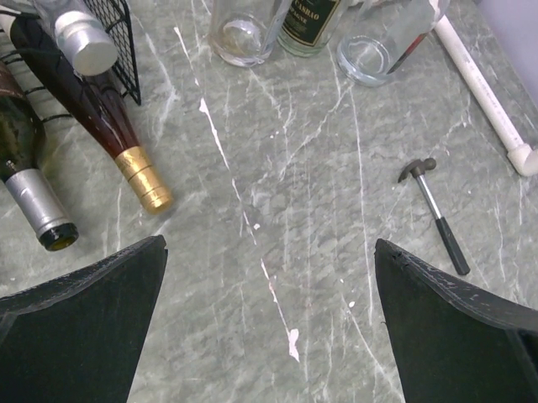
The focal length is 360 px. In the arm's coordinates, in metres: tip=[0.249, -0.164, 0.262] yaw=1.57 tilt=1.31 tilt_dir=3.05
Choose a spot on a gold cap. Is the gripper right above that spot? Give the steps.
Gold cap: at (132, 161)
Spot straight below the gripper: (199, 314)
Gap right in the picture ≈ -0.081 m
Gap up in the picture ≈ 0.129 m
Picture right, in the arm's axes = (cos(yaw), sin(yaw)) = (cos(1.57), sin(1.57)) = (0.001, 1.000)
Picture up, in the arm's axes = (-sin(yaw), cos(yaw)) = (-1.000, 0.001)
Move = gap right × picture right + gap up × picture up = -0.081 × (0.001, 1.000) + 0.129 × (-1.000, 0.001) = (-0.129, -0.081) m
Target = tip + move = (0.249, -0.164) + (-0.129, -0.081) = (0.120, -0.245) m
Distance to move = √((-0.129)² + (-0.081)²) = 0.152 m
Lined up (within 0.02 m)? 0.152 ≥ 0.02, so no
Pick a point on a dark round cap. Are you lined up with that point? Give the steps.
Dark round cap: at (60, 235)
Spot straight below the gripper: (199, 314)
Gap right in the picture ≈ -0.123 m
Gap up in the picture ≈ 0.049 m
Picture right, in the arm's axes = (cos(yaw), sin(yaw)) = (cos(1.57), sin(1.57)) = (0.001, 1.000)
Picture up, in the arm's axes = (-sin(yaw), cos(yaw)) = (-1.000, 0.001)
Move = gap right × picture right + gap up × picture up = -0.123 × (0.001, 1.000) + 0.049 × (-1.000, 0.001) = (-0.049, -0.123) m
Target = tip + move = (0.249, -0.164) + (-0.049, -0.123) = (0.200, -0.287) m
Distance to move = √((-0.049)² + (-0.123)²) = 0.132 m
Lined up (within 0.02 m)? 0.132 ≥ 0.02, so no
